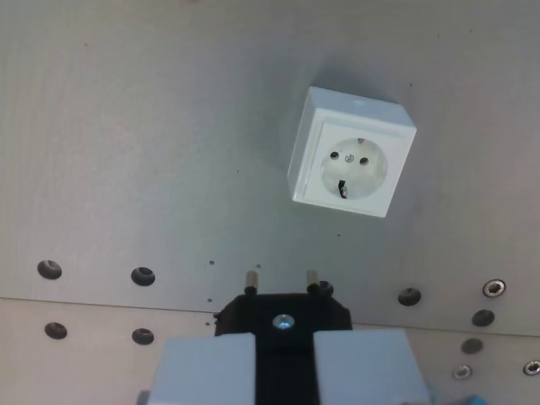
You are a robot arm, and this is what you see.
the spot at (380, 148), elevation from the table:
5 centimetres
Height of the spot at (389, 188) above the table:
5 centimetres
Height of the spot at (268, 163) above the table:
0 centimetres
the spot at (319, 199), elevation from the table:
5 centimetres
